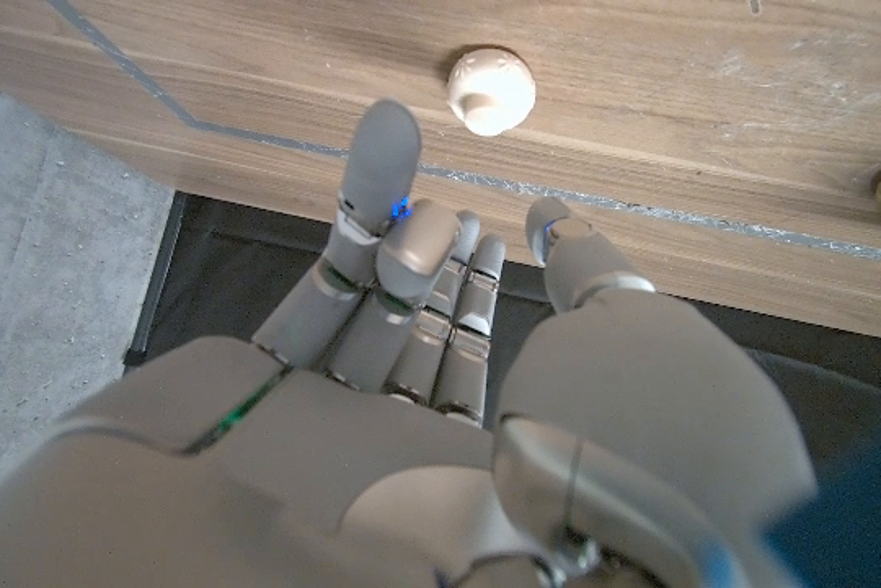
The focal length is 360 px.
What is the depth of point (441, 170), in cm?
33.3
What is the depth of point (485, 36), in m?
0.185
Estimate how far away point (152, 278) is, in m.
0.602
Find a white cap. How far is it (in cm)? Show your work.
Location: (490, 79)
Endpoints: (449, 92), (534, 92)
Apparent size = 534 − 449 = 85 px
Real size ≈ 4.6 cm
Depth = focal length × real size ÷ apparent size = 360 × 4.6 ÷ 85 = 19.5 cm
